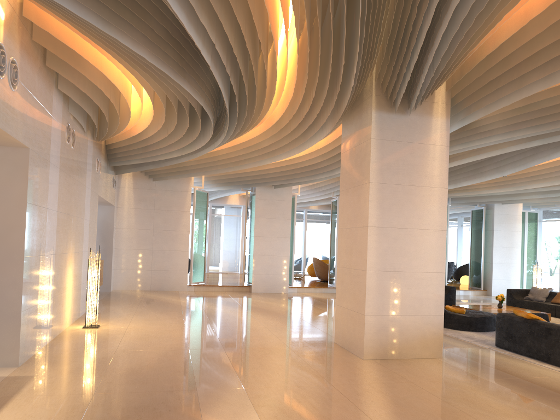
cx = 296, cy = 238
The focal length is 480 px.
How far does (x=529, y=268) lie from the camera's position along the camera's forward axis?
19414mm

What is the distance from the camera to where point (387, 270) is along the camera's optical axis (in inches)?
272

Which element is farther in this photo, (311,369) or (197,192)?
(197,192)

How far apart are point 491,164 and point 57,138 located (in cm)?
964

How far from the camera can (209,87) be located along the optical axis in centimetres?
694

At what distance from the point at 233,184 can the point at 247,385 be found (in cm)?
1173

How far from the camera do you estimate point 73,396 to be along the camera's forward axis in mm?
4746

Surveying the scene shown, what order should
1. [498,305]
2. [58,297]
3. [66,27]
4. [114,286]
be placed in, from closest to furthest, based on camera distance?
[66,27], [58,297], [498,305], [114,286]

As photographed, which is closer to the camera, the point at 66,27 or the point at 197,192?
the point at 66,27

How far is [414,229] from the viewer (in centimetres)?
703

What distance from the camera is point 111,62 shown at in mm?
7227

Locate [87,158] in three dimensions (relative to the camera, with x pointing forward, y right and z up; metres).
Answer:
(9.73, -4.20, 1.60)

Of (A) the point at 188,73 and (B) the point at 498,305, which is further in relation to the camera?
(B) the point at 498,305

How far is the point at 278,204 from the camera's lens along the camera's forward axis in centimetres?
1634

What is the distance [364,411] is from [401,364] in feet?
7.03

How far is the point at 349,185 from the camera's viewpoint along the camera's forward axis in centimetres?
762

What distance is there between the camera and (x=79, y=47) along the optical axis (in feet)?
20.5

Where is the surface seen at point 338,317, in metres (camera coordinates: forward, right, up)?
(7.87, 0.67, -1.29)

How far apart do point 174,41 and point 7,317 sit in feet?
12.3

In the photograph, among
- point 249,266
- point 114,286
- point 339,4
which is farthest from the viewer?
point 249,266

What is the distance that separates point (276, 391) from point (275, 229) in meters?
11.3

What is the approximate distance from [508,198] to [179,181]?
11319 mm

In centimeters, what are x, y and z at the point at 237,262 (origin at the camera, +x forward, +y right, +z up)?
(2367, -289, -118)
